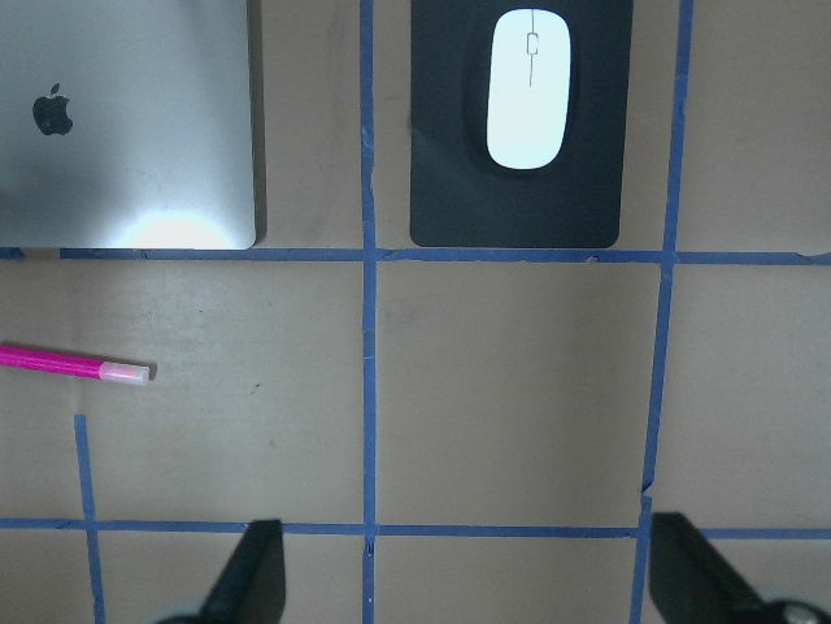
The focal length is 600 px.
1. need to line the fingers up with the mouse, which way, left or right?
right
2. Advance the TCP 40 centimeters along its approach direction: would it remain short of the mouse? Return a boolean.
false
